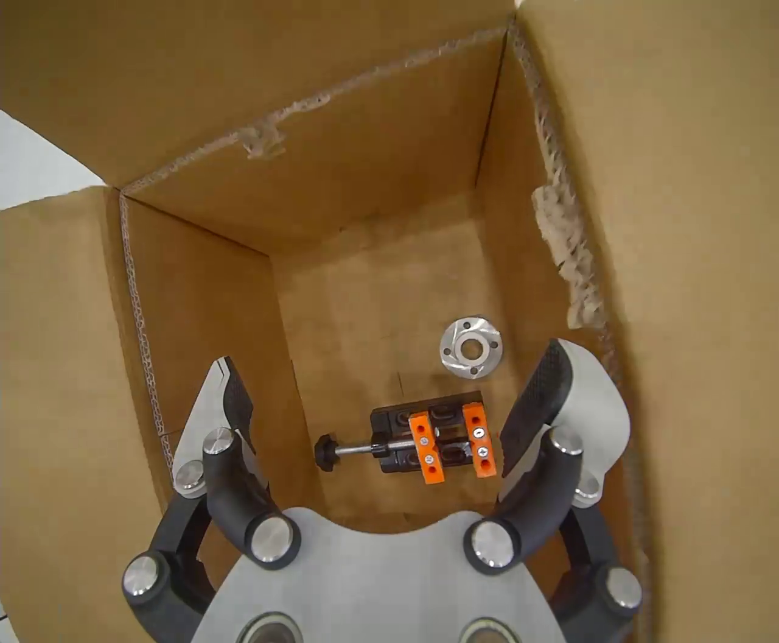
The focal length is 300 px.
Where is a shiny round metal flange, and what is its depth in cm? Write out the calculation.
Position in the image: (471, 344)
Edges: (448, 326), (492, 370)
Apparent size = √((492 − 448)² + (370 − 326)²) = 62 px
True size ≈ 5.5 cm
Distance = focal length × true size / apparent size = 300 × 5.5 / 62 = 26.6 cm
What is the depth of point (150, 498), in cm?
15.6
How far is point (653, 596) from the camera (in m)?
0.107
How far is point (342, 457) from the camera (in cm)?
29.4
